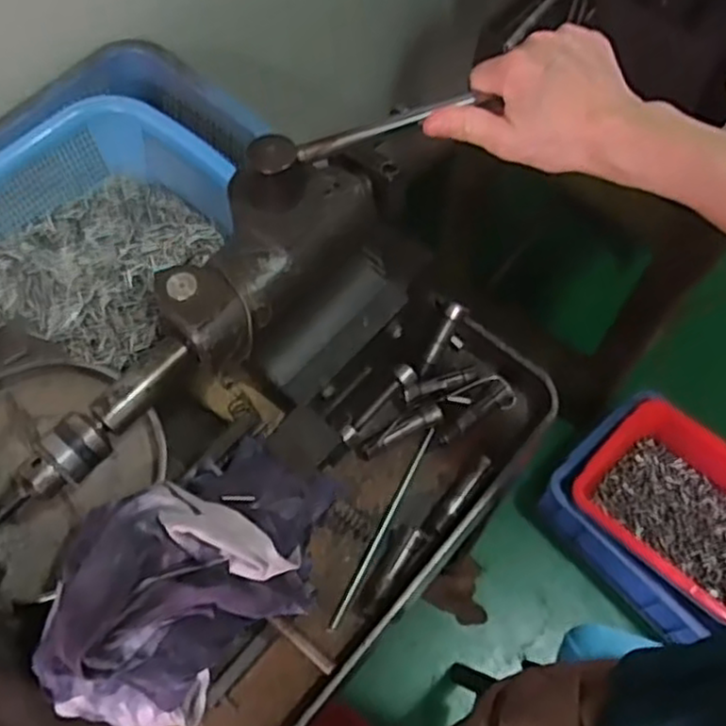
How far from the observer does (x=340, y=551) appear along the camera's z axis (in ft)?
2.02

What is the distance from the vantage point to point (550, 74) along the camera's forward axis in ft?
1.36

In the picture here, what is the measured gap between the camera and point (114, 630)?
1.159 ft

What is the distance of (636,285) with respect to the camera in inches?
46.82

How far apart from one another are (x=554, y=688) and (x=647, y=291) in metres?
0.87

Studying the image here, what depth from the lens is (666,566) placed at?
1105mm

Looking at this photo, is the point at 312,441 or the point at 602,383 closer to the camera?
the point at 312,441

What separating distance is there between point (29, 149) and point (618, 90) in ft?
1.64

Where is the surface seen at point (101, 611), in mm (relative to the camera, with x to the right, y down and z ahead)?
(-124, 118, 346)

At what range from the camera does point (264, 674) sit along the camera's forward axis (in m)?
0.56

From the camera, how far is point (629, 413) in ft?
4.11

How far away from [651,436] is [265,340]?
0.94 metres

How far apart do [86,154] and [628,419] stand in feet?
3.15

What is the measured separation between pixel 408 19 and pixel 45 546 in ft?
3.45

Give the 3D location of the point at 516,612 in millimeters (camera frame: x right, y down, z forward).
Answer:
(263, 428, 1251)

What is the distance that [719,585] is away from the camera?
3.783ft

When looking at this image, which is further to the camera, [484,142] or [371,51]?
[371,51]

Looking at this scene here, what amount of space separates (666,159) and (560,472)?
0.90 metres

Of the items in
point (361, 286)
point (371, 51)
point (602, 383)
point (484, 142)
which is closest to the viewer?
point (484, 142)

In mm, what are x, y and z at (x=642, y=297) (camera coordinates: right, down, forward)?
(455, -107, 1185)

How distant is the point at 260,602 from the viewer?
0.37 m

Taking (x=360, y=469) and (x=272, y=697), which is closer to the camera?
(x=272, y=697)

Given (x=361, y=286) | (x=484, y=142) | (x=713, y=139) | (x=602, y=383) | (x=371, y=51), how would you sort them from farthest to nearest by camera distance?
(x=602, y=383)
(x=371, y=51)
(x=361, y=286)
(x=484, y=142)
(x=713, y=139)
